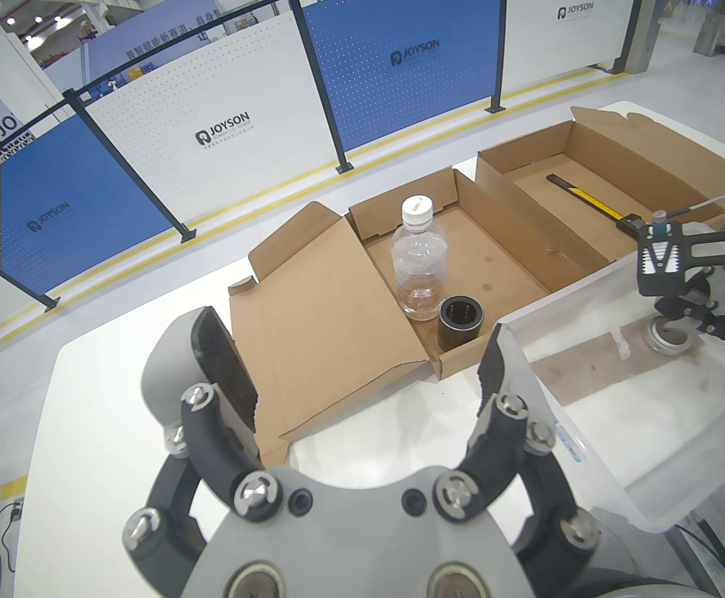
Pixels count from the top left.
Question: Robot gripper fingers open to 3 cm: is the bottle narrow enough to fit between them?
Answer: no

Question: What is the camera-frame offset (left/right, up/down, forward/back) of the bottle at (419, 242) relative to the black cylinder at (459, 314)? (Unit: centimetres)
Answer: 6.1 cm to the left, 7.9 cm up, 4.6 cm back

